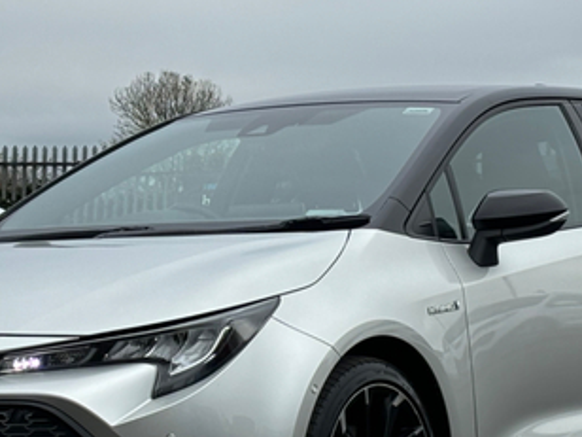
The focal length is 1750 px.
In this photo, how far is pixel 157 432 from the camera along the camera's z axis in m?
4.29

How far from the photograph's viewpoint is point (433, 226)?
526 cm

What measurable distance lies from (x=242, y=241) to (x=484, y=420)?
928mm

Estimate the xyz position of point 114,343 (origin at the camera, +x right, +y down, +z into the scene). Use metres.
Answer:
(-0.44, 0.31, 4.35)

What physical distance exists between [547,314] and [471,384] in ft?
1.51

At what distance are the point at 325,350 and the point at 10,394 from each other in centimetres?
84

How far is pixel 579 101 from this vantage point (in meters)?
6.34

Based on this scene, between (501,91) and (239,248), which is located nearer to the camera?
(239,248)

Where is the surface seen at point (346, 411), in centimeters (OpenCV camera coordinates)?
(15, 52, 470)

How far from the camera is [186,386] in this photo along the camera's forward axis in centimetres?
433

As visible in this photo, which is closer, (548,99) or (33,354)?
(33,354)

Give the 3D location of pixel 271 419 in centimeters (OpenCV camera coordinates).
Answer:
(-5, 51, 441)

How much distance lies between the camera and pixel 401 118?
5.70 metres

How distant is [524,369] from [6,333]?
1.73 m

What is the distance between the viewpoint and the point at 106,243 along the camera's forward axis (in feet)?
16.9

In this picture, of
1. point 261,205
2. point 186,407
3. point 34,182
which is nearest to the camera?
point 186,407

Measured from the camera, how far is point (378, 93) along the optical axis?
6.04 metres

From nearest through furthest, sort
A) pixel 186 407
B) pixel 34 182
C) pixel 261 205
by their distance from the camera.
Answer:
1. pixel 186 407
2. pixel 261 205
3. pixel 34 182

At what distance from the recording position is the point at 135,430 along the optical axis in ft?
14.0

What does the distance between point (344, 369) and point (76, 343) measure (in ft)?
2.52

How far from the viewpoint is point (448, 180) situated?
5.44 metres

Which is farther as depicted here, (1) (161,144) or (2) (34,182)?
(2) (34,182)

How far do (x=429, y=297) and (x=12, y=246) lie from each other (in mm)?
1294
